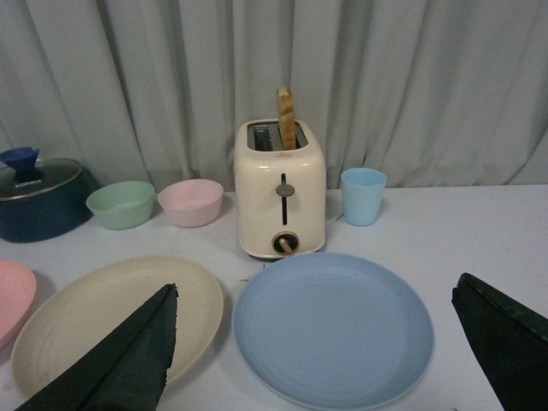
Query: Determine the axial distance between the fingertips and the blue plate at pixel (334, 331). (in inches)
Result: 7.8 in
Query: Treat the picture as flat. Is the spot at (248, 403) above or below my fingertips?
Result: below
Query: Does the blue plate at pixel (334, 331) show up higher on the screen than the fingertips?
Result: no
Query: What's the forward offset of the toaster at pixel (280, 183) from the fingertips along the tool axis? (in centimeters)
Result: 33.5 cm
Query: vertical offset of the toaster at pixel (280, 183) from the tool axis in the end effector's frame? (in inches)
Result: down by 5.0 in
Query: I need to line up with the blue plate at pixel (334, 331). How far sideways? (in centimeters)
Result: right by 6.1 cm
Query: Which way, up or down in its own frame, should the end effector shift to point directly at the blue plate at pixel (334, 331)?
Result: down
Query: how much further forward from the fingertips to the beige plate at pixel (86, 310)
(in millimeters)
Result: 229 mm
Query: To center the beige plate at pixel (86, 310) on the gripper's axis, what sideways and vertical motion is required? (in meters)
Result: left by 0.246 m, down by 0.255 m
